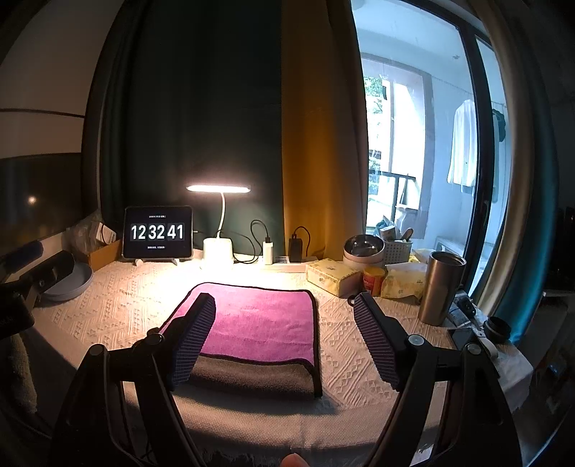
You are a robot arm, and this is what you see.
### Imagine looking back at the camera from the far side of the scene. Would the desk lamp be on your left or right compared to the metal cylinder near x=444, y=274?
Right

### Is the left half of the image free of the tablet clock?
No

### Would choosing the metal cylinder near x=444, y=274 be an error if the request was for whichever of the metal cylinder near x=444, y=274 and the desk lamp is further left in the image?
Yes

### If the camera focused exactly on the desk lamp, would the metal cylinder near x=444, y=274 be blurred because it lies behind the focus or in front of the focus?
In front of the focus

